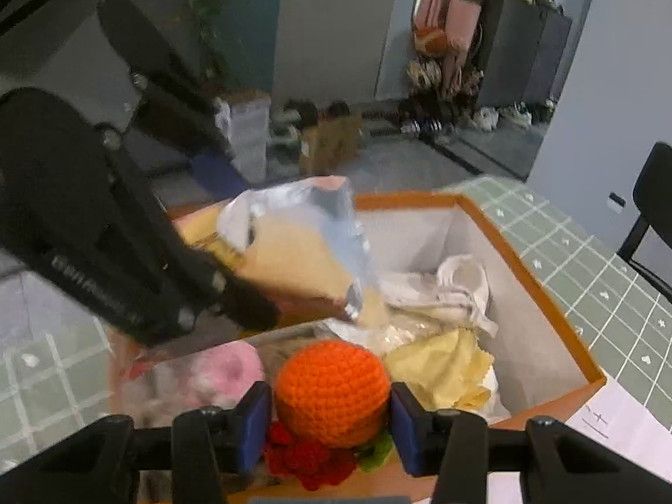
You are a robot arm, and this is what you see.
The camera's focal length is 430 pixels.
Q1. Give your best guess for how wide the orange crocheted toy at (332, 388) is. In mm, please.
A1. 37 mm

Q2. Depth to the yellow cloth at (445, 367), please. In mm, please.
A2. 262 mm

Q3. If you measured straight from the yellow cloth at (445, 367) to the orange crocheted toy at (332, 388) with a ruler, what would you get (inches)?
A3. 6.0 in

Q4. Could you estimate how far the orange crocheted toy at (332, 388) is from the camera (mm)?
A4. 129 mm

